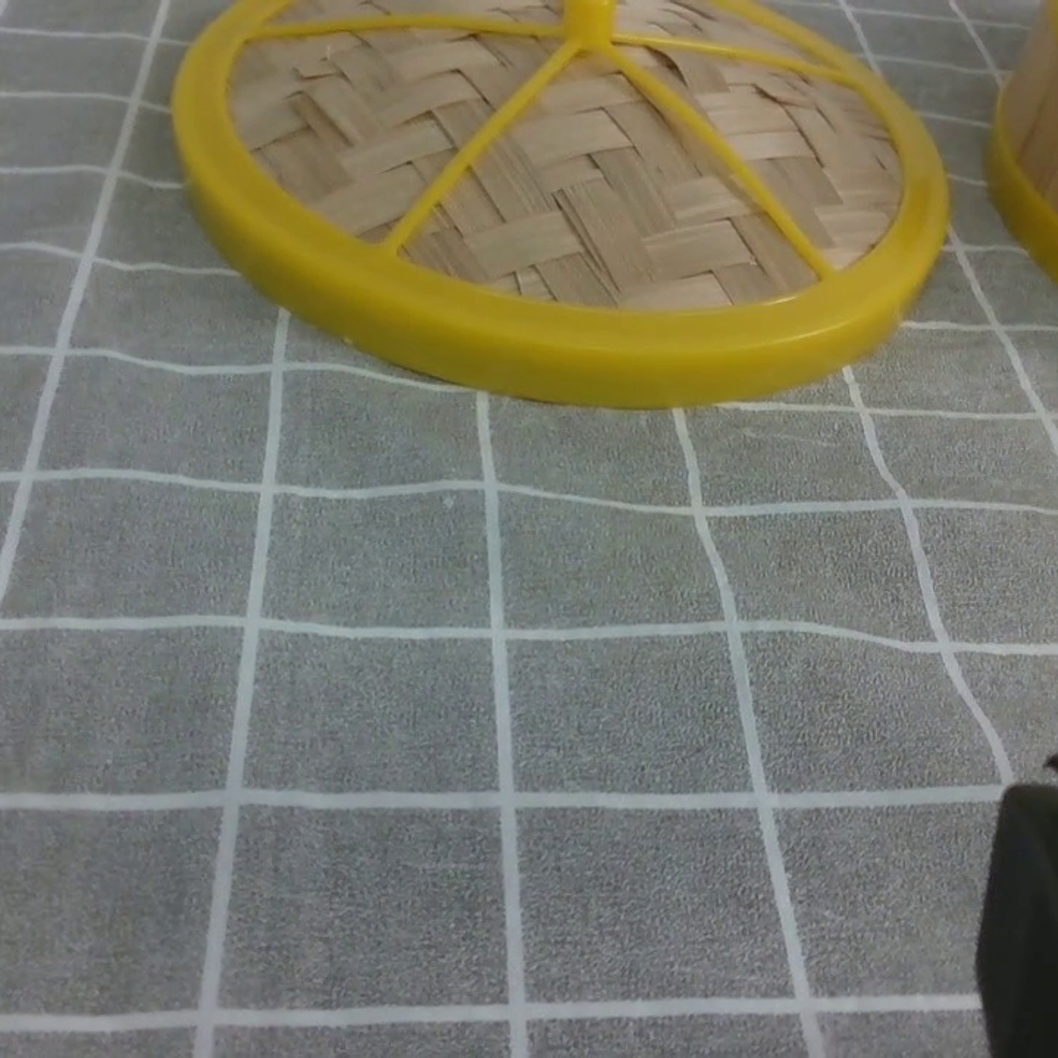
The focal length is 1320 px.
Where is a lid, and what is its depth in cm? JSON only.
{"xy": [597, 152], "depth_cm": 34.2}
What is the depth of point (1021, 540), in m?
0.307
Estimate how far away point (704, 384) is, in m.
0.320
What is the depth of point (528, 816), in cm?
23.6
